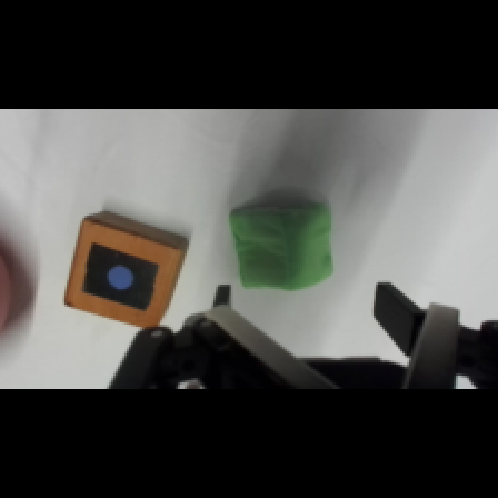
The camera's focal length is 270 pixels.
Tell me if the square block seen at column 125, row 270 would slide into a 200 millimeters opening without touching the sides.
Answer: Yes
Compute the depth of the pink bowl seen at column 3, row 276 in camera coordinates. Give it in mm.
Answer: 245 millimeters
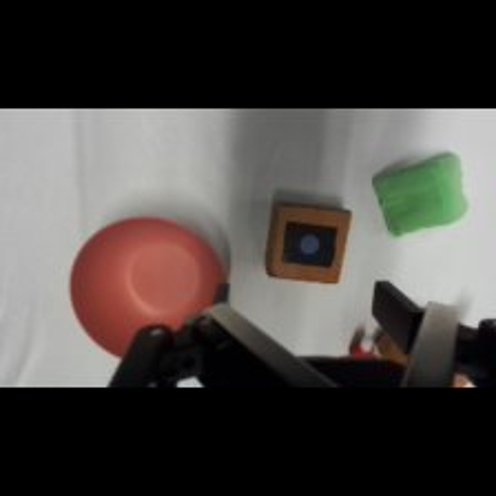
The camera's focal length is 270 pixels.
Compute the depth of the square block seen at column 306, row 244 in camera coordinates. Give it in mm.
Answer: 311 millimeters
